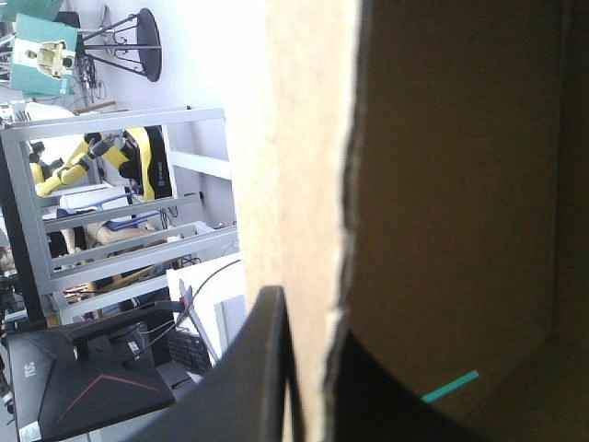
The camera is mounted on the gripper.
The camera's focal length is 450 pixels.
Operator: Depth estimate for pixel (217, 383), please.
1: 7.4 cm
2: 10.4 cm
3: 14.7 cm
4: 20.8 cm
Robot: 1
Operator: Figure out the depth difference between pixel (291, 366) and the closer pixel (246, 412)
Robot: 3.1 cm.
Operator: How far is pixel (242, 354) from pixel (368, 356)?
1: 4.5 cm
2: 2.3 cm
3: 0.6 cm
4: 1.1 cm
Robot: 2
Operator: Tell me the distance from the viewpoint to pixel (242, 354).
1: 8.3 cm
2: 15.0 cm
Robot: 1
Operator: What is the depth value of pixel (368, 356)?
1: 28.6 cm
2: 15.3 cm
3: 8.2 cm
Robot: 3
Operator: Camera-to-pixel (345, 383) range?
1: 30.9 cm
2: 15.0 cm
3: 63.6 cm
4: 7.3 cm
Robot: 4
